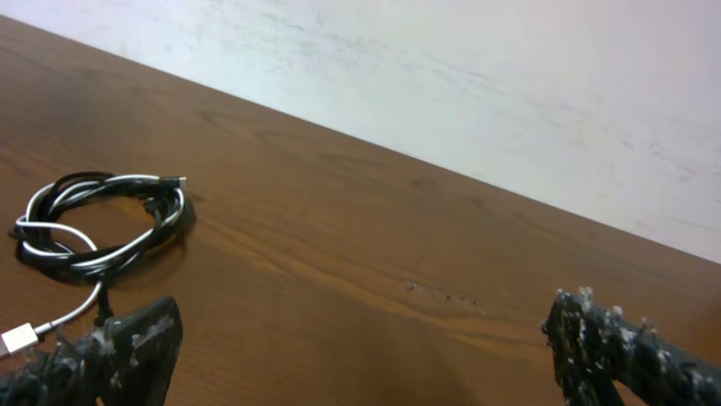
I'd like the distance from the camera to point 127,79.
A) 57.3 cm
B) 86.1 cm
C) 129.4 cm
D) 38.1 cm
A
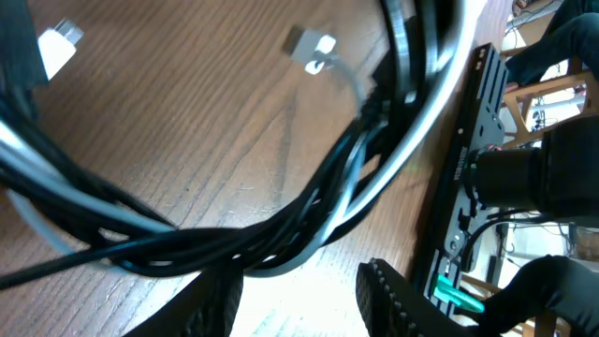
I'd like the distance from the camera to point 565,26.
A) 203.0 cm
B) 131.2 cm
B
